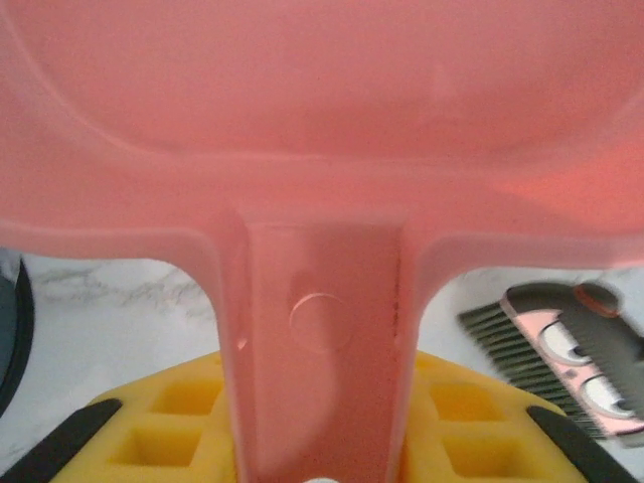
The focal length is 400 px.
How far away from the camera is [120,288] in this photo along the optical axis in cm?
30.0

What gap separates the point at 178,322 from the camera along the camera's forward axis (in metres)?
0.307

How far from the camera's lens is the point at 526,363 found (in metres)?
0.324

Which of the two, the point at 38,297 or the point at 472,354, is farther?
the point at 472,354

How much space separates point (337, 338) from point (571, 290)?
284mm

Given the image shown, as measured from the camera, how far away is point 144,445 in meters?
0.061

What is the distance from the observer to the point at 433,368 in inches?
3.07

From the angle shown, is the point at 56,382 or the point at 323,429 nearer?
the point at 323,429

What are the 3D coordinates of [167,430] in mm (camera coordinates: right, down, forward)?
(-24, 30, 61)

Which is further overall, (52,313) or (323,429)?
(52,313)

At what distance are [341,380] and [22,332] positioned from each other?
300 millimetres

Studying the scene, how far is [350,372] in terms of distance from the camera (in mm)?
62

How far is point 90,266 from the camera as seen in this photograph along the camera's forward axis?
298 millimetres

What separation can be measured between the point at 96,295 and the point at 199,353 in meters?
0.089

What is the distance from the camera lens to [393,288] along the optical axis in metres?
0.057

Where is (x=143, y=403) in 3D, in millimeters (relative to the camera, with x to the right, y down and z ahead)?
(-30, 27, 66)

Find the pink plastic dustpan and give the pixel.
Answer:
[322, 121]

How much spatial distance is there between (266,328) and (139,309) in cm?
27.7
